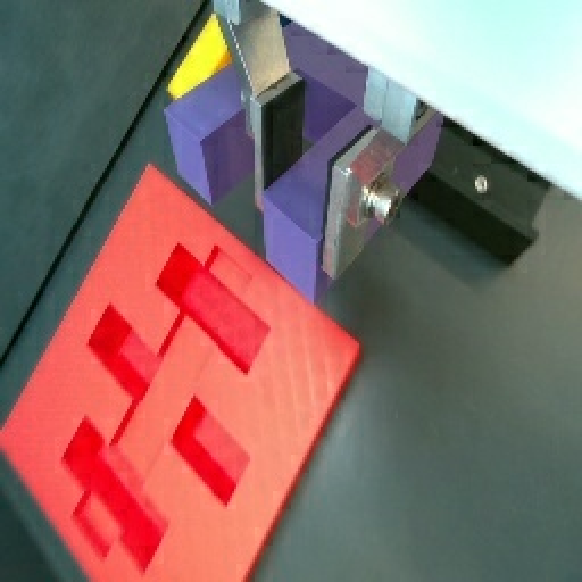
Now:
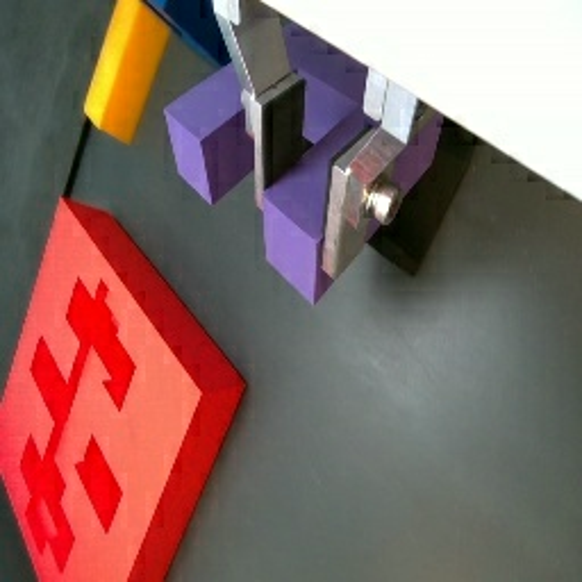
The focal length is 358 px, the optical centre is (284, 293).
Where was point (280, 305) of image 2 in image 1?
[391, 287]
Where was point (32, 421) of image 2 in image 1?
[89, 402]
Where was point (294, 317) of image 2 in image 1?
[406, 296]
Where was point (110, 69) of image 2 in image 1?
[209, 57]
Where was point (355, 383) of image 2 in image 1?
[466, 347]
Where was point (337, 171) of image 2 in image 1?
moved
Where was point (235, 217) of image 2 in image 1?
hidden
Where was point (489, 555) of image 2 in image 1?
out of view
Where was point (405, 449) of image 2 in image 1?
[513, 394]
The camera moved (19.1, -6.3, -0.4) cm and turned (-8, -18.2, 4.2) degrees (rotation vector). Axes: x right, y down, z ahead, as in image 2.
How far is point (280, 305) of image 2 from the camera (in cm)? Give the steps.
Same point in image 1: (391, 287)
Lens distortion: small
Without the rotation = (391, 287) rotated by (8, 18.2, -4.2) degrees = (533, 217)
Shift in x = 533 - 280 = 253 px
Pixels from centre = 533 - 284 = 249 px
Depth = (focal length * move right - pixels from centre * move ahead) / shift = (358 * 19.1 - 249 * (-0.4)) / 253 = (6837.8 - (-99.6)) / 253 = 6937.4 / 253 = 27.4 cm
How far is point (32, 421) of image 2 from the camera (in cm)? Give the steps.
Same point in image 1: (89, 402)
Lens distortion: small, but non-square pixels can throw off triangulation
Depth by eye: about 34.9 cm
